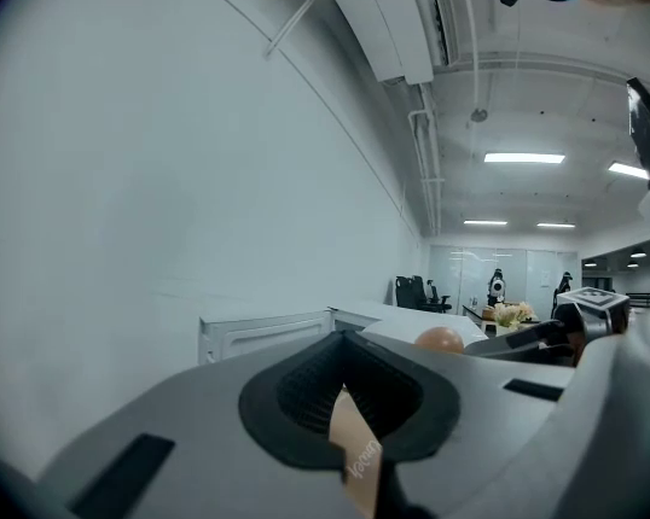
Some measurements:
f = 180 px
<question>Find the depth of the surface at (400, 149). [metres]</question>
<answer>2.56</answer>
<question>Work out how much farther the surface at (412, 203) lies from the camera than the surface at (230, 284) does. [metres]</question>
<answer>2.87</answer>
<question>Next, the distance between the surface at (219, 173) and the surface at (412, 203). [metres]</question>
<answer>3.80</answer>
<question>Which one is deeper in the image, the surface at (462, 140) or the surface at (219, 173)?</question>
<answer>surface at (462, 140)</answer>
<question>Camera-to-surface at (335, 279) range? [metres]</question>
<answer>1.21</answer>
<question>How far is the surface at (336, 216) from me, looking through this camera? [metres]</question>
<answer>1.15</answer>
